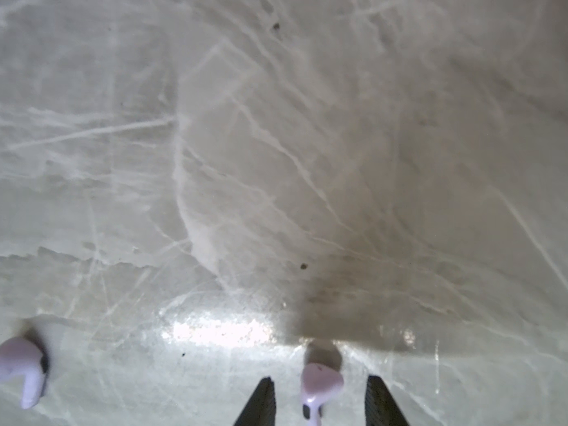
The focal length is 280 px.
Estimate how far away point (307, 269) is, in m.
0.104
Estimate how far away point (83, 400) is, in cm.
12.3
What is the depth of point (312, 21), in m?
0.086
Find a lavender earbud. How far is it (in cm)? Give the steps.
Pixel: (320, 380)
Opposite edges: (303, 413), (328, 367)
Span in the image = √((328 - 303)² + (413 - 367)²) = 52 px
Physical span ≈ 2.1 cm
Distance from the camera = focal length · physical span / span in the image = 280 · 2.1 / 52 = 11.3 cm
